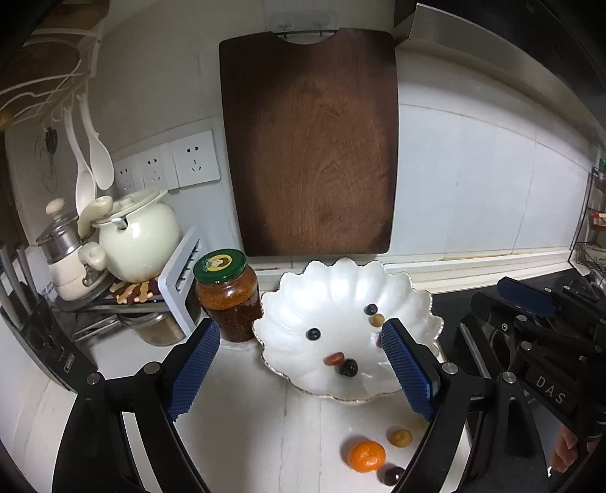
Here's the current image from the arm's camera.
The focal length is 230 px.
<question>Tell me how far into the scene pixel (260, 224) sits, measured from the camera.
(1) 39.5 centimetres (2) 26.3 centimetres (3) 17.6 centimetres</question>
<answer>(1) 39.5 centimetres</answer>
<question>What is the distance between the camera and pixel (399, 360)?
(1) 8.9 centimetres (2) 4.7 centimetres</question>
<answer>(1) 8.9 centimetres</answer>
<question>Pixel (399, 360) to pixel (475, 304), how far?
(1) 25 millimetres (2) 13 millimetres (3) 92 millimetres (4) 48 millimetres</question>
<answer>(3) 92 millimetres</answer>
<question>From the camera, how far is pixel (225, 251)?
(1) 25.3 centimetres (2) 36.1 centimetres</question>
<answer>(2) 36.1 centimetres</answer>
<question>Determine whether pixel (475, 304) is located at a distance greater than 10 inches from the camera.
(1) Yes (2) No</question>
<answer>(2) No</answer>
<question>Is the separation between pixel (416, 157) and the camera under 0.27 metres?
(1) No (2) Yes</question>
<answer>(1) No</answer>
